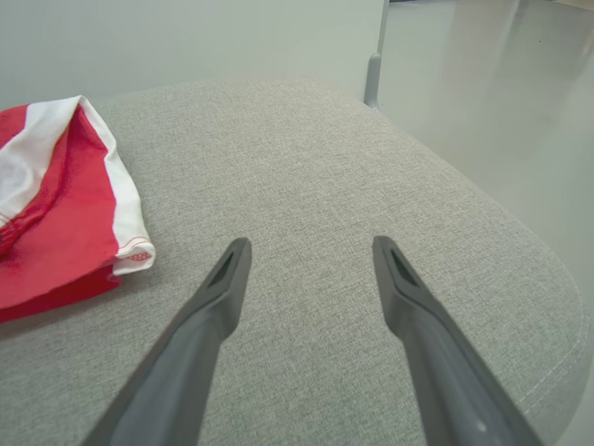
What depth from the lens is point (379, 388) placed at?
0.152 meters

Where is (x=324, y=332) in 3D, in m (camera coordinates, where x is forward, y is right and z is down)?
(0.167, 0.015, 0.060)

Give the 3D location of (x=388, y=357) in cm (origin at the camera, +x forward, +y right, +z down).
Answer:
(16.0, 4.9, 7.1)

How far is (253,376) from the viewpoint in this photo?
0.496ft

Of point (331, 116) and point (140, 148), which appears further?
point (331, 116)

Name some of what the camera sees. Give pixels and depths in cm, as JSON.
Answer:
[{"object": "garment", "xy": [46, 204], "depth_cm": 19.8}, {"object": "pale floor", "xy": [584, 155], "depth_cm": 106.7}, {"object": "metal leg", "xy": [375, 68], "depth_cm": 92.4}]

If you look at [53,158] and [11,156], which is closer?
[11,156]

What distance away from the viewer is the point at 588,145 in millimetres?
1122

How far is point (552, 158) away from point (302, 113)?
1.141m

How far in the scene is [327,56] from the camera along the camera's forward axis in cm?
84.1

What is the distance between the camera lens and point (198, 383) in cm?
6.7

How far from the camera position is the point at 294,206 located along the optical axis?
0.227 meters

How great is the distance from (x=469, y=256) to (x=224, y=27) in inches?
28.64

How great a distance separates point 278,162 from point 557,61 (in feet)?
7.974

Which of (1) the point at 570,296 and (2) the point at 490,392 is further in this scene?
(1) the point at 570,296

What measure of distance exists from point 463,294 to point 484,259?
35mm

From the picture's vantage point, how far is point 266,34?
2.416ft

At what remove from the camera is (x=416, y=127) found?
3.755 ft
